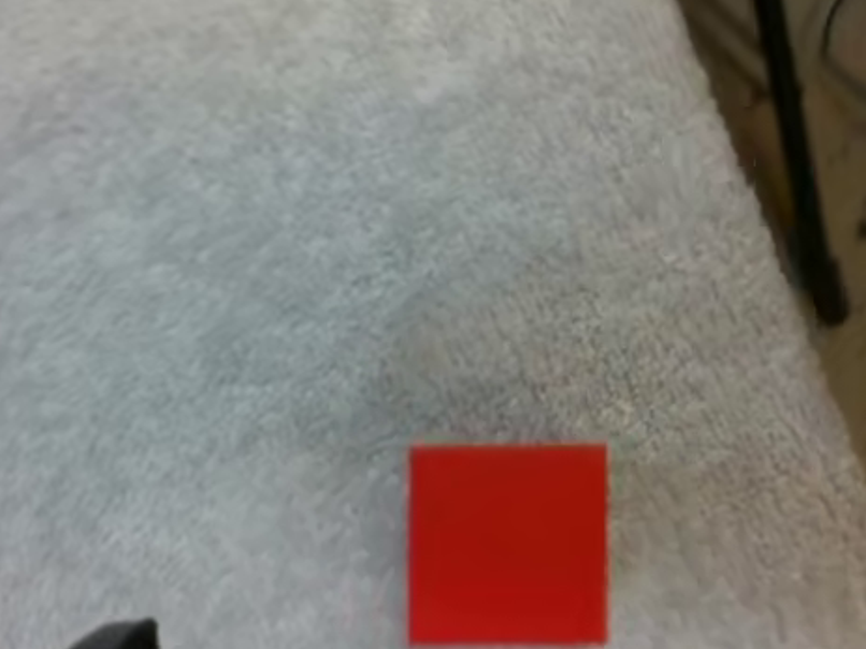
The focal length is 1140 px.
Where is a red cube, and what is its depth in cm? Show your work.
Location: (509, 545)
Edge pixels: (408, 545), (608, 545)
Span in pixels = 608 - 408 = 200 px
True span ≈ 3.9 cm
Distance from the camera = focal length × true span / span in pixels = 1140 × 3.9 / 200 = 22.2 cm
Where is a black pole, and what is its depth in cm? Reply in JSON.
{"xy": [792, 144], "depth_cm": 92.6}
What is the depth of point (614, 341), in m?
0.265
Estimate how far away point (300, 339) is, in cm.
26.5
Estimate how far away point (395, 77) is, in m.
0.271
